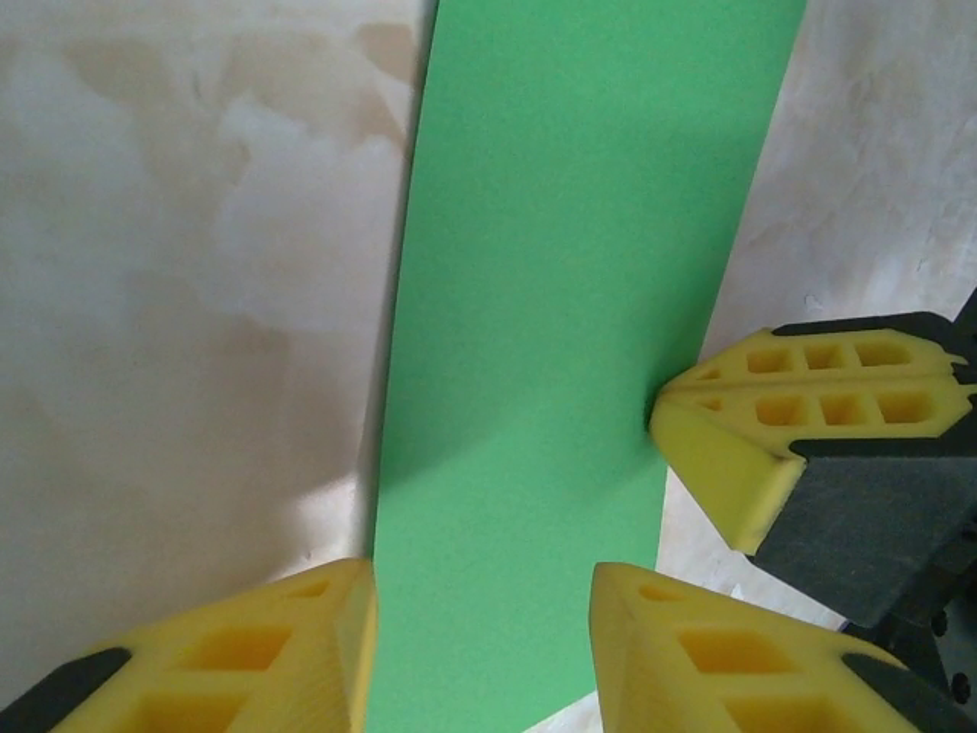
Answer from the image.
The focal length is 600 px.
How should I move — left/right, up/down — so the gripper aims at the green sheet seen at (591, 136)?
Right 2.1 centimetres, up 6.2 centimetres
Along the gripper's pointing direction, would the green sheet lie beyond a 4.5 centimetres advance?
Yes
